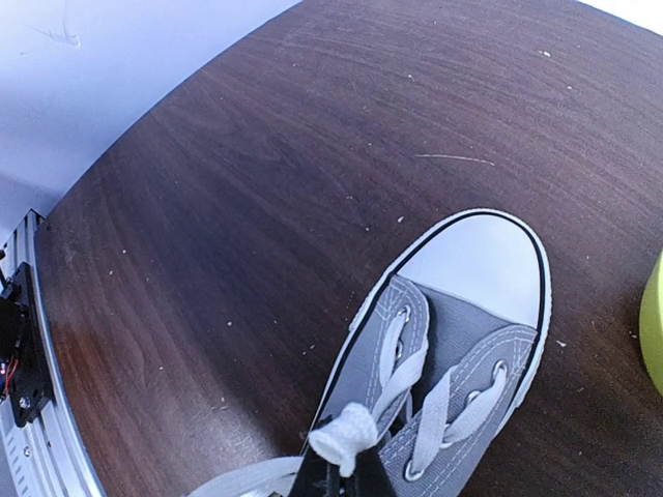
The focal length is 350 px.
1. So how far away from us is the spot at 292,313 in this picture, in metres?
About 0.205 m
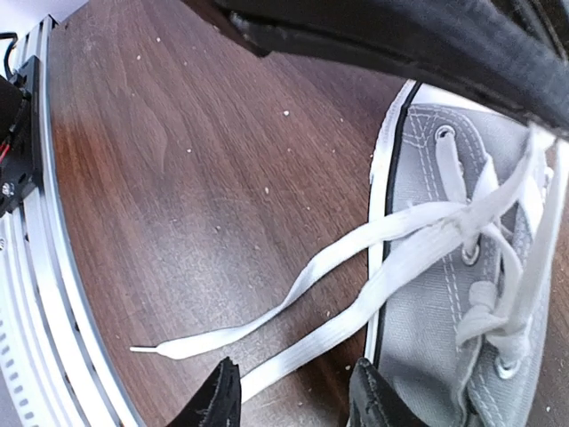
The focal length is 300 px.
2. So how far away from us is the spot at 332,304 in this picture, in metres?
About 0.138 m
